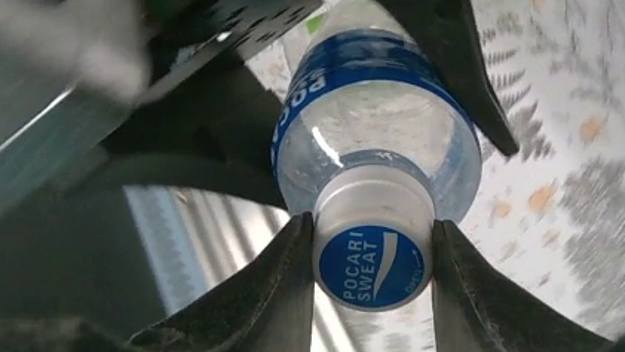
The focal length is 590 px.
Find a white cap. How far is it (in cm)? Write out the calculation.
Position in the image: (374, 214)
Endpoints: (315, 238), (431, 238)
Apparent size = 431 - 315 = 116 px
Real size ≈ 2.6 cm
Depth = focal length * real size / apparent size = 590 * 2.6 / 116 = 13.2 cm
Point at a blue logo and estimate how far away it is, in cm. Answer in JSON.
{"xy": [371, 266], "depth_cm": 10.7}
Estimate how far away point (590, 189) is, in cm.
38.8
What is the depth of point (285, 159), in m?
0.168
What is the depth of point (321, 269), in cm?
12.4
